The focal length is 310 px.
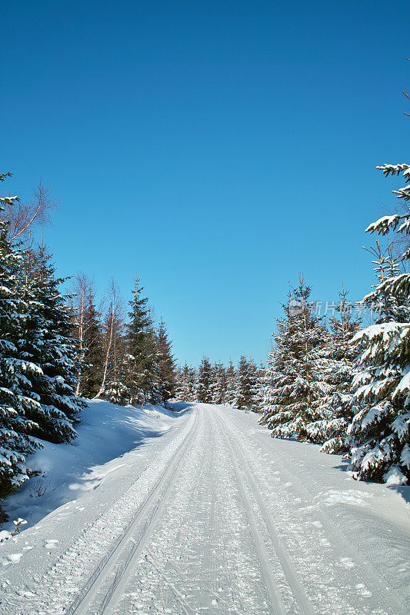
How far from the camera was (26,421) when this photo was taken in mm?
8188

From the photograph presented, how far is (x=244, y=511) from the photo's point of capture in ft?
19.6

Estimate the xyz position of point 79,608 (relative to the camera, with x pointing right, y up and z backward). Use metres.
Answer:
(-1.35, -3.24, -3.31)

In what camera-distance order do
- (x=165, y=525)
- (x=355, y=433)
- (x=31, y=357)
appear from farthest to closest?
1. (x=31, y=357)
2. (x=355, y=433)
3. (x=165, y=525)

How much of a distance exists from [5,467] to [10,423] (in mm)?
1117

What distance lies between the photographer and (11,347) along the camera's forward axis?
7.95m

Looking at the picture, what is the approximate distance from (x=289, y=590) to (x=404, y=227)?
16.7 feet

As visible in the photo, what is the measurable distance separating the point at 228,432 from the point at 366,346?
1288cm

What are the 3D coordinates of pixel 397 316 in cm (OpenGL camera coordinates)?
(462, -21, -740)

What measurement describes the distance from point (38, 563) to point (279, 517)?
12.9 ft

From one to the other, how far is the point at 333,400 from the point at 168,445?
7173 millimetres

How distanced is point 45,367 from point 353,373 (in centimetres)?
1036

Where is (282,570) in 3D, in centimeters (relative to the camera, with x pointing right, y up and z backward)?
(100, -339, -397)

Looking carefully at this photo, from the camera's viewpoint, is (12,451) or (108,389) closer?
(12,451)

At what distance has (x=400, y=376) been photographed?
5.77 meters

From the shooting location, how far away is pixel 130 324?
27.6m

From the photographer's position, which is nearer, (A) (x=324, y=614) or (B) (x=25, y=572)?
(A) (x=324, y=614)

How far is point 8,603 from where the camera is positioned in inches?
133

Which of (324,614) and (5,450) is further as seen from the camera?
(5,450)

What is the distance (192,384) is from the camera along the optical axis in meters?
66.5

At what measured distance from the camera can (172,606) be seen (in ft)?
11.1

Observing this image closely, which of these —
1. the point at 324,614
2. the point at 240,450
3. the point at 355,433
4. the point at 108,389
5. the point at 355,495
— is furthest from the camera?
the point at 108,389

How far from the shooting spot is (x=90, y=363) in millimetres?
22234
